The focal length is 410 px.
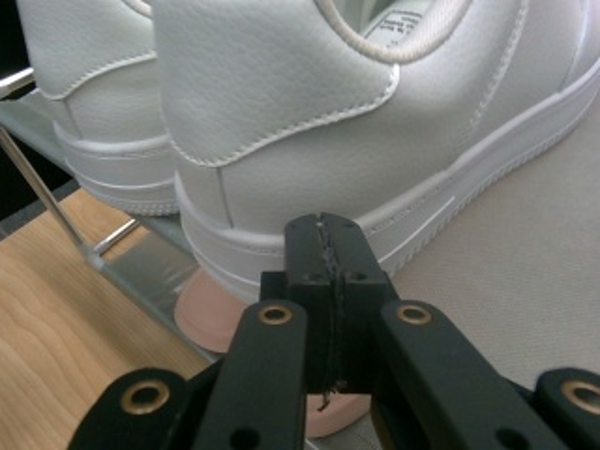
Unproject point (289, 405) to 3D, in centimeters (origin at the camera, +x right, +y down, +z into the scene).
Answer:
(-0.1, 2.4, 5.3)

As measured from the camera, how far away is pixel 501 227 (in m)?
0.172

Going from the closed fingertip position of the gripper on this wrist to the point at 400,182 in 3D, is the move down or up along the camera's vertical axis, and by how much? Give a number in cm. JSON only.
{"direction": "up", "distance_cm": 2.0}

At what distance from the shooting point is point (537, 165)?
0.191m

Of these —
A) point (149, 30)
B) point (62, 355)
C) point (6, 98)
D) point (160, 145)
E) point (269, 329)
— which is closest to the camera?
point (269, 329)

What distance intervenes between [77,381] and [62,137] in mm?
255

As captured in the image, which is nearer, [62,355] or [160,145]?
[160,145]

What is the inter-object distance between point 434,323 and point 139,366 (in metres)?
0.321

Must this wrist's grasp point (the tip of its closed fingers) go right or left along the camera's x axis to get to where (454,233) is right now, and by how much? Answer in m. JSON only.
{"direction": "right", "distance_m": 0.060}

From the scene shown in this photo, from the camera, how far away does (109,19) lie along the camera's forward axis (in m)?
0.122

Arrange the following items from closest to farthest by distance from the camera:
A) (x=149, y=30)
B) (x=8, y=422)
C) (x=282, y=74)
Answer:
(x=282, y=74)
(x=149, y=30)
(x=8, y=422)

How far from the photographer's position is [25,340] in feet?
1.172

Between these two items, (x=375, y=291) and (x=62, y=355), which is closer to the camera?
(x=375, y=291)

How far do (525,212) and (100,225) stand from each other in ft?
1.386

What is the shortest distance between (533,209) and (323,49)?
0.129m

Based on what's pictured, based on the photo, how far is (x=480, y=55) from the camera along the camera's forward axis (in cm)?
12.0

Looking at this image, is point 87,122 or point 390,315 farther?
point 87,122

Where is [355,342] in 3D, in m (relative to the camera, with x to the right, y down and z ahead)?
(0.011, 0.023, 0.080)

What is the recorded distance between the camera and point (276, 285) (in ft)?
0.302

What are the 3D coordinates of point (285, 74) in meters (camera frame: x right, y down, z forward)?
(-0.003, -0.036, 0.097)

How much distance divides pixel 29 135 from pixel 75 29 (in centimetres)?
14.5

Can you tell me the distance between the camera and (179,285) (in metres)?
0.379

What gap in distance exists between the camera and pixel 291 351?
2.51 inches

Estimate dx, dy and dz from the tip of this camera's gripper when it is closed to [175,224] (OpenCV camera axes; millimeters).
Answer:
(-58, -9, 60)

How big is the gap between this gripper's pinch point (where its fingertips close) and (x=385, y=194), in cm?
2.6

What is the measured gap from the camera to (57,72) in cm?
13.2

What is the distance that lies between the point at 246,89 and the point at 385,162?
4.5cm
